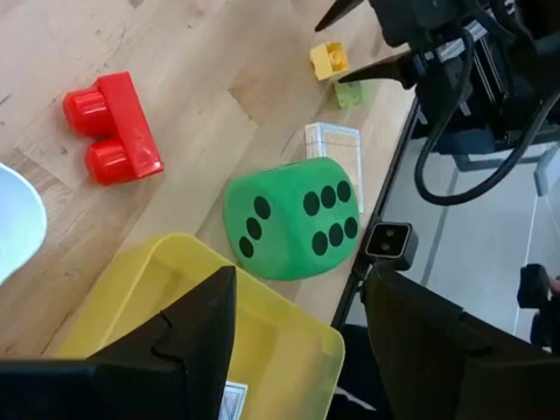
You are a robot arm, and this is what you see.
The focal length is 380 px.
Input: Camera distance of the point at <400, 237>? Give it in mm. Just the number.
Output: 410
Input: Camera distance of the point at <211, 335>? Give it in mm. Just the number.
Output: 75
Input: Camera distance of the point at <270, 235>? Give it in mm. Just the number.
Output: 268
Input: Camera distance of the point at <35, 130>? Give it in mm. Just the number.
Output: 216
